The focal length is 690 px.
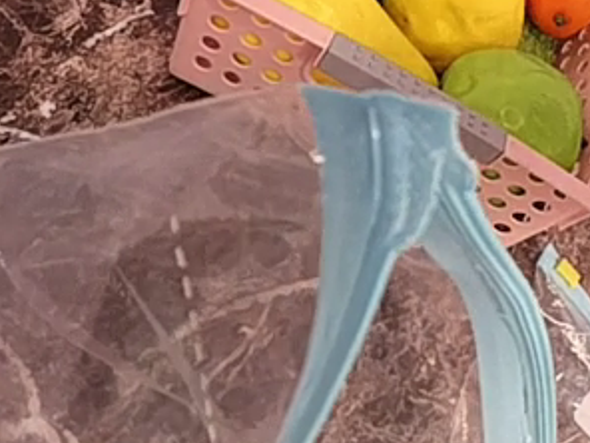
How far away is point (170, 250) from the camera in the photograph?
28.3cm

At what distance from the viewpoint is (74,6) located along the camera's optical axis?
31.6cm

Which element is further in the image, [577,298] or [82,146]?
[577,298]

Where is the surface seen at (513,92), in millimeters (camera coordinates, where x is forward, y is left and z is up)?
(291, -97, 57)

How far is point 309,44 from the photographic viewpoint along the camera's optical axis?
0.835 ft

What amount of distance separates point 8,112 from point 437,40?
0.209 m

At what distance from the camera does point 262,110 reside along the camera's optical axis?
0.314 meters

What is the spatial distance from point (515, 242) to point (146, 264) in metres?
0.182

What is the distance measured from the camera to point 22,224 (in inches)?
10.39

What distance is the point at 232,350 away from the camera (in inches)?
10.91

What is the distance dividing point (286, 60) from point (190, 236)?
0.084 metres

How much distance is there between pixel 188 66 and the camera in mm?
304

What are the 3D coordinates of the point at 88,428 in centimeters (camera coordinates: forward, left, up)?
(24.3, 7.7, -7.8)

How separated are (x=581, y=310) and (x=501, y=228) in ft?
0.217

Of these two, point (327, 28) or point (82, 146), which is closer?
point (327, 28)

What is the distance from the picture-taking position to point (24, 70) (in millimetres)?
293

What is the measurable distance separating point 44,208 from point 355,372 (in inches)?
5.91

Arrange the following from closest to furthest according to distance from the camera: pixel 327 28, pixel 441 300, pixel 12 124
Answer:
pixel 327 28 < pixel 12 124 < pixel 441 300

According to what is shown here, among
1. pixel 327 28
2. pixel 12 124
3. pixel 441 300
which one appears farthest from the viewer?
pixel 441 300

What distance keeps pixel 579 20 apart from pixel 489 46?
0.196 feet

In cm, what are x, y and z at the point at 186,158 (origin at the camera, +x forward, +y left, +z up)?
(30.1, 4.8, 2.8)

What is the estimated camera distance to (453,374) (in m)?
0.309

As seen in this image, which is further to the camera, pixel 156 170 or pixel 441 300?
pixel 441 300
